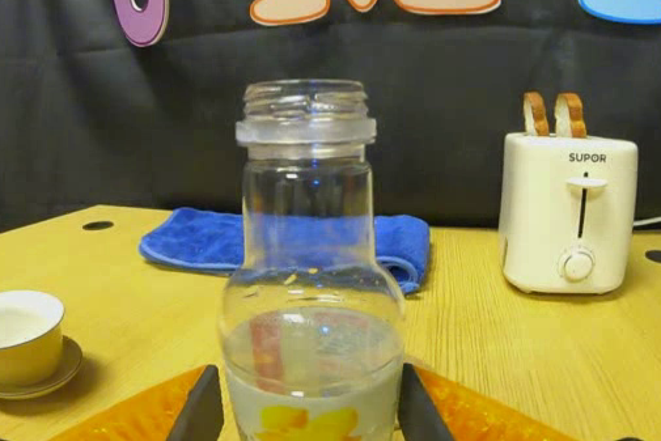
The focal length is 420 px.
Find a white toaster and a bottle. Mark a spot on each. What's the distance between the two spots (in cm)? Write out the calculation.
White toaster: at (572, 177), depth ≈ 30.6 cm
Bottle: at (310, 304), depth ≈ 10.7 cm
Gap across the image ≈ 21.8 cm
Depth gap = 30.6 - 10.7 = 19.9 cm
Total distance = √(gap across the image² + depth gap²) = √(21.8² + 19.9²) = 29.5 cm
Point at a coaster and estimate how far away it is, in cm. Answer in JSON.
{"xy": [72, 356], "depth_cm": 22.6}
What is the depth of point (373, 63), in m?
0.529
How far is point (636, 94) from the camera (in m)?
0.425
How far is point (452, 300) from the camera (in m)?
0.357
